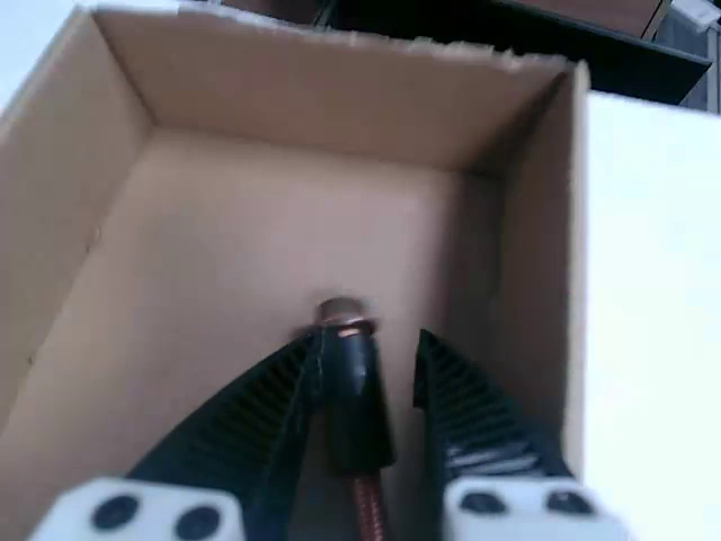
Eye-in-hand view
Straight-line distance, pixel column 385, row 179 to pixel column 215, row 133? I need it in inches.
3.1 in or so.
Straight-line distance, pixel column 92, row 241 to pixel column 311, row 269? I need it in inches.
3.4 in or so.
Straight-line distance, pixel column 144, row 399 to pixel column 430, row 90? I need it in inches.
5.7 in or so.
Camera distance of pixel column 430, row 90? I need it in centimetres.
Maybe 18.3 cm.
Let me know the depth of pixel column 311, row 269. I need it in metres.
It's 0.194 m away.
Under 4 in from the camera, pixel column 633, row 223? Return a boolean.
false
